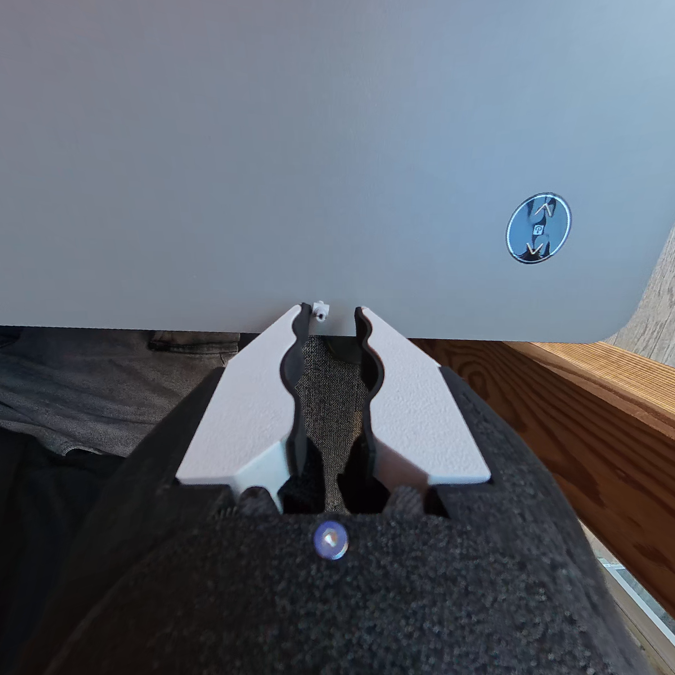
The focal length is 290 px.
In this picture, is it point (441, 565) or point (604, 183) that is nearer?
point (441, 565)

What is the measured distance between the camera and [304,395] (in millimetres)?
997

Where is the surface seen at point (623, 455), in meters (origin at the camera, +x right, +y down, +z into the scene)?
(0.303, 0.126, 0.309)

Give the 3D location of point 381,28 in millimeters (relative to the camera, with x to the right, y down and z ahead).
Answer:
(18, -128, 122)

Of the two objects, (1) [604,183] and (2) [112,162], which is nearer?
(2) [112,162]

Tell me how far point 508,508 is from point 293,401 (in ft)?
0.178

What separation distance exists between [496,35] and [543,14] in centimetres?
2.1

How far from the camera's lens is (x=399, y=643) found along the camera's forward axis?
39 millimetres

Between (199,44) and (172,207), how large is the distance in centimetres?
6.5

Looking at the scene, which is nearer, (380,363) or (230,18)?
(380,363)

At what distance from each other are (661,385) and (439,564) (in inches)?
18.72

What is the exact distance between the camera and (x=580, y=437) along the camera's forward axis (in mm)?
357

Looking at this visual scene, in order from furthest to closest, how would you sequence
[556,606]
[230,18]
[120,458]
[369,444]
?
[120,458], [230,18], [369,444], [556,606]

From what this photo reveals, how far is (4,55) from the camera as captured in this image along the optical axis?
0.114 m

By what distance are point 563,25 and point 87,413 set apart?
46.8 cm

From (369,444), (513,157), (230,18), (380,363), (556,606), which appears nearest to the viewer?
(556,606)

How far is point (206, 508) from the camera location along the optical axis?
0.188 ft

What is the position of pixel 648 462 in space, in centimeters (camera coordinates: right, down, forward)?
(30.5, 12.3, 28.7)

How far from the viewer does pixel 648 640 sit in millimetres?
1227

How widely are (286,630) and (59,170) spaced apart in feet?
0.610

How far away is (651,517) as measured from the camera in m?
0.284

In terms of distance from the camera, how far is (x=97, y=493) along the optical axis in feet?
0.955

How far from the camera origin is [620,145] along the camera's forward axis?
0.145 metres
